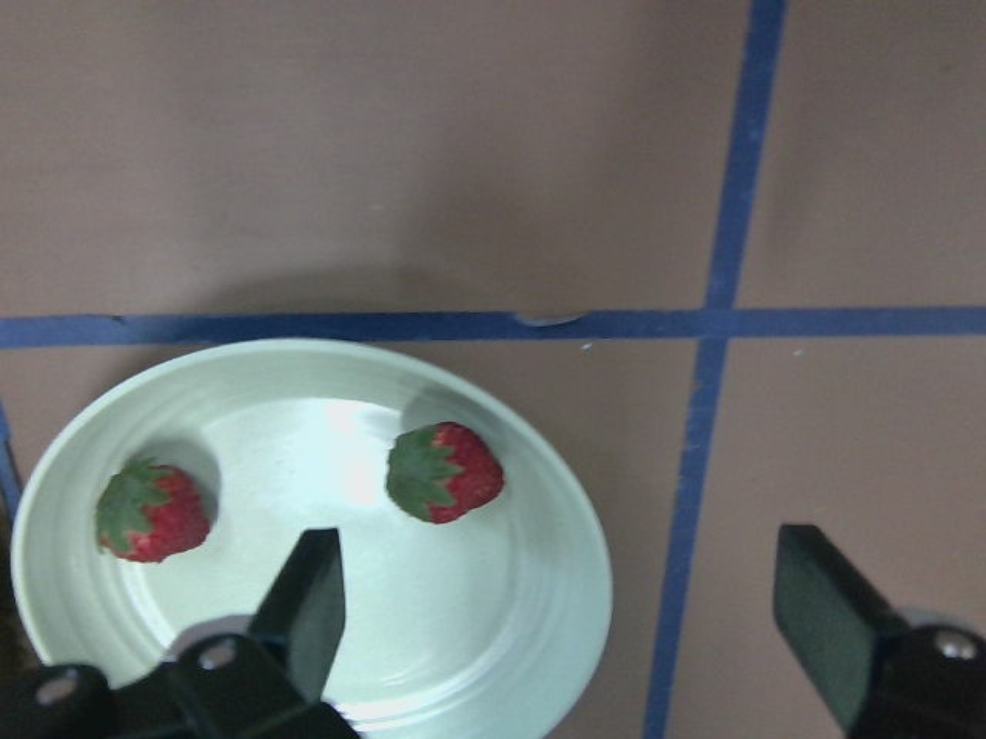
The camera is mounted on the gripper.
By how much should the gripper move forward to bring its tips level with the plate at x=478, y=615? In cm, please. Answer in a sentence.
Counting only the direction the gripper points, the plate at x=478, y=615 is ahead of the jaw tips by 9.4 centimetres.

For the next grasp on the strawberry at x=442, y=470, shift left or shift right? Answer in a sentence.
For alignment with the strawberry at x=442, y=470, the direction of travel is left.

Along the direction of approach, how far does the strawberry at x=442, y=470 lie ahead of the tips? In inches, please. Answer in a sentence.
The approach depth from the fingertips to the strawberry at x=442, y=470 is about 2.1 inches.

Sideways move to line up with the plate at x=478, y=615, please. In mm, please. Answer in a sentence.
The side offset from the fingertips to the plate at x=478, y=615 works out to 24 millimetres left.

